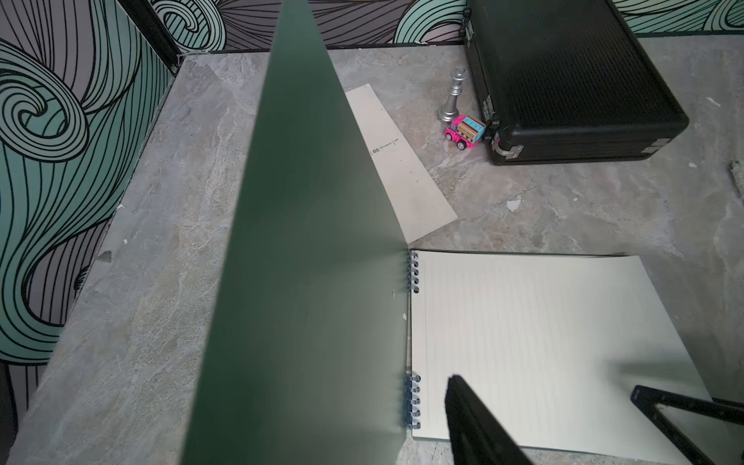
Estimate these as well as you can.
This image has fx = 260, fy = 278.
**In mm, how far is the pink toy car from the fingertips along x, y and z, given camera axes x right, y up, z backward? Positive values mean it lies in that axis's positive direction from the fingertips.**
135, 187, -259

**Give the 3D coordinates of the lined page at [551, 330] relative to the camera origin, in mm, with the axis convention x right, y up, z backward.**
199, -93, -280

